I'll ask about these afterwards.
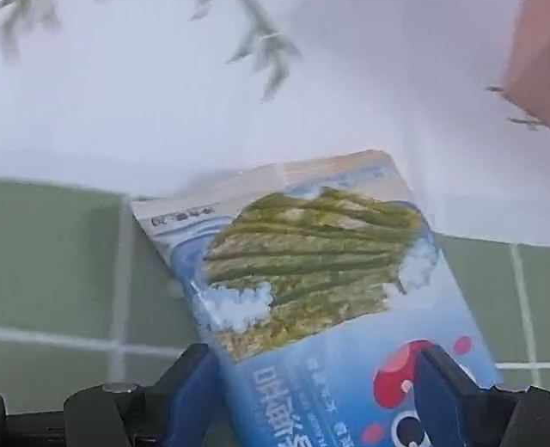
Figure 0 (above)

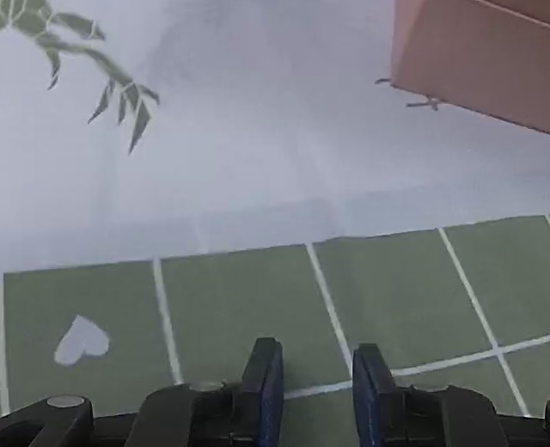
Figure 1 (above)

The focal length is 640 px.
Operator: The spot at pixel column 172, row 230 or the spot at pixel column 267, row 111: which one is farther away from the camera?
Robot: Of the spot at pixel column 172, row 230 and the spot at pixel column 267, row 111, the one sitting further away is the spot at pixel column 267, row 111.
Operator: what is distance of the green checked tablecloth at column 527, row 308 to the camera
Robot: In camera coordinates, the green checked tablecloth at column 527, row 308 has a depth of 0.200 m.
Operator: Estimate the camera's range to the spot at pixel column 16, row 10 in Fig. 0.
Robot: The camera is separated from the spot at pixel column 16, row 10 in Fig. 0 by 0.215 m.
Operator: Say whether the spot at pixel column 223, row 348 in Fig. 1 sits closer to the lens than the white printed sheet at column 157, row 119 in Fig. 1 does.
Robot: yes
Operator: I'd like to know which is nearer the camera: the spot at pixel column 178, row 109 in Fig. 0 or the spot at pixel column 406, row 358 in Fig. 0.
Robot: Between the spot at pixel column 178, row 109 in Fig. 0 and the spot at pixel column 406, row 358 in Fig. 0, the lens is nearest to the spot at pixel column 406, row 358 in Fig. 0.
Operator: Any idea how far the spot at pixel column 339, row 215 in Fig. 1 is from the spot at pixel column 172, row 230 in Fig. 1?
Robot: In the real scene, the spot at pixel column 339, row 215 in Fig. 1 and the spot at pixel column 172, row 230 in Fig. 1 are separated by 0.055 m, point to point.
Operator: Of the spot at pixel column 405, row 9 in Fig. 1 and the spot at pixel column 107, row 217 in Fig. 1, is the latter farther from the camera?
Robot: no
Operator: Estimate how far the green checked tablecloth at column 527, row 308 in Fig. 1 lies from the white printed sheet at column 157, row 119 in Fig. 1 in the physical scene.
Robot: Measured point to point, the white printed sheet at column 157, row 119 in Fig. 1 and the green checked tablecloth at column 527, row 308 in Fig. 1 are 0.143 m apart.
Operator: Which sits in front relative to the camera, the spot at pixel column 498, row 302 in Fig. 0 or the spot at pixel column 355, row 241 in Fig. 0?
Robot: In the depth comparison of the spot at pixel column 498, row 302 in Fig. 0 and the spot at pixel column 355, row 241 in Fig. 0, the closer one is the spot at pixel column 355, row 241 in Fig. 0.
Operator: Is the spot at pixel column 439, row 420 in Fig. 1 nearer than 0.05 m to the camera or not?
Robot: no
